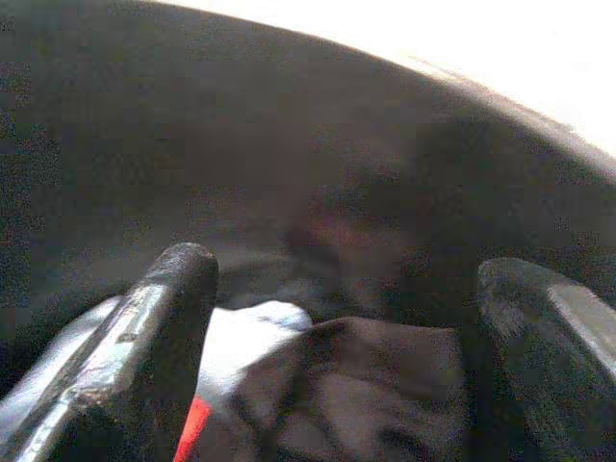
- pixel (147, 29)-to-pixel (88, 306) depth gap (meters): 0.098
- pixel (579, 177) rearward offset from pixel (522, 384) (meters): 0.030
- depth at pixel (311, 133) (meters): 0.149
- Euclidean pixel (147, 29)–pixel (522, 384) (meters): 0.148
- d(pixel (251, 86), pixel (88, 306)) (meters): 0.172
- pixel (251, 86) depth estimate (meters): 0.140
- pixel (101, 53) range from camera (meters): 0.137
